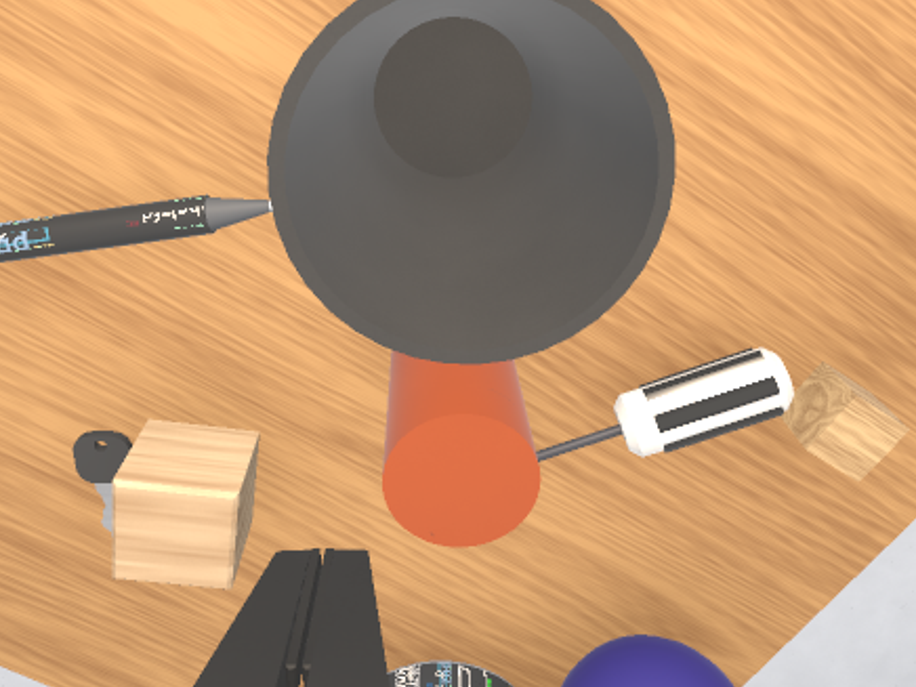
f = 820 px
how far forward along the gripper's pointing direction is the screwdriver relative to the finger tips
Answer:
10.7 centimetres
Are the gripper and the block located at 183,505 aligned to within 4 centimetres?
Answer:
no
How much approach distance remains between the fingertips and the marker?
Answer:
11.0 centimetres
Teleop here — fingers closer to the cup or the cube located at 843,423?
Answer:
the cup
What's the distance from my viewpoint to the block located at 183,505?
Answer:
23.6 centimetres
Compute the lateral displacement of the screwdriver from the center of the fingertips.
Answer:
right 9.7 centimetres
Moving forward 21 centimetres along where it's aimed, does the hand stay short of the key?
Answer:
no
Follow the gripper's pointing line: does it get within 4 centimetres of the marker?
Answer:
no
